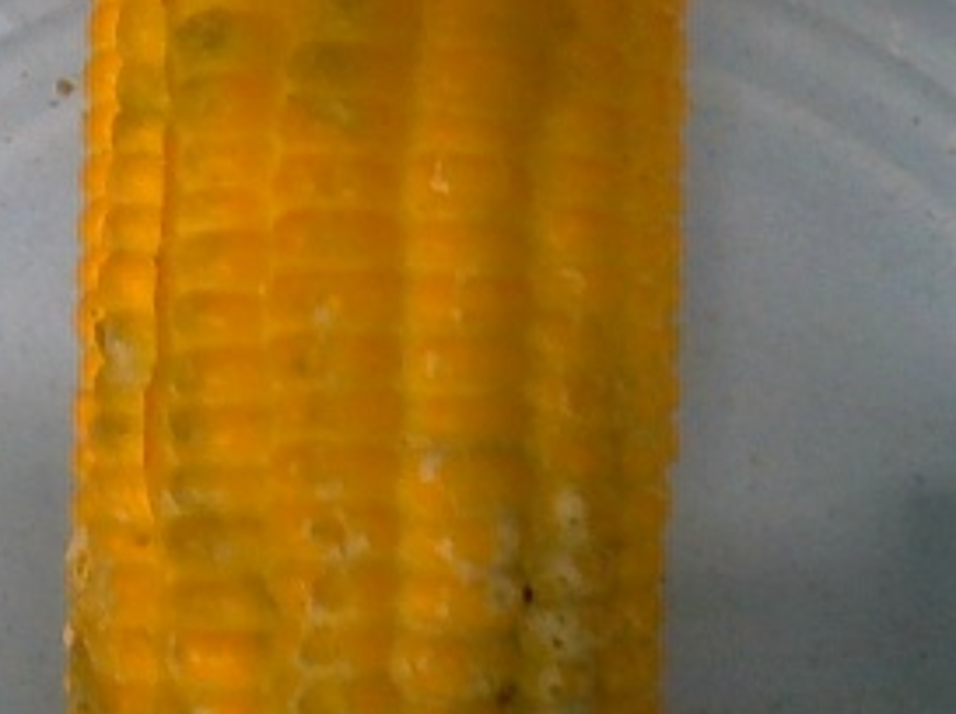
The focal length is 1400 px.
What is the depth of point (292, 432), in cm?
9.1
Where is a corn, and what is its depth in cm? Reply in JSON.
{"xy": [386, 64], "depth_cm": 9.1}
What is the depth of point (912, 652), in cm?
13.4
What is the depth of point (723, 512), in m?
0.135
